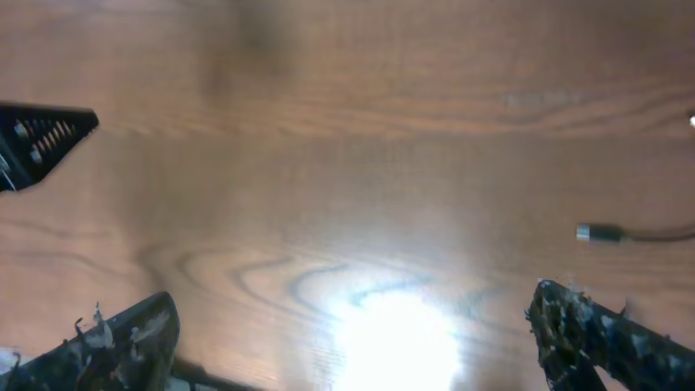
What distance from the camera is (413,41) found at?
1.528 feet

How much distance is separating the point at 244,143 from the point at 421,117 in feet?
0.889

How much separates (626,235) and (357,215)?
306 millimetres

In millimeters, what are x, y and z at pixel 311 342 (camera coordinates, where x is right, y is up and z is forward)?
(-47, -211, 498)

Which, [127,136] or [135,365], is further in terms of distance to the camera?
[127,136]

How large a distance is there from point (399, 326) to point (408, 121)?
0.880 ft

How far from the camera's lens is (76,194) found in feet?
2.208

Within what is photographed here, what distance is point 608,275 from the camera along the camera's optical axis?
0.383 meters

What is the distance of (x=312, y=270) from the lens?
50.1 cm

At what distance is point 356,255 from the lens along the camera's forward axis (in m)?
0.480

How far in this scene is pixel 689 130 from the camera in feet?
1.196

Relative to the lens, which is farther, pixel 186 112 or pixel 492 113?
pixel 186 112

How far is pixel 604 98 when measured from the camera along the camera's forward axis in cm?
39.1

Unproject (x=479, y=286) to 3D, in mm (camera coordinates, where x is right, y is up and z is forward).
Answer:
(164, -112, 426)

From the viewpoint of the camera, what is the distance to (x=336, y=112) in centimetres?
49.8

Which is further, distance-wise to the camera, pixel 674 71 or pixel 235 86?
pixel 235 86

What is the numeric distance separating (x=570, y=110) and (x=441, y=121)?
144mm

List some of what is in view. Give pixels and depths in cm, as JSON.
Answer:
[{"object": "plug", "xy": [597, 230], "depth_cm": 38.8}]
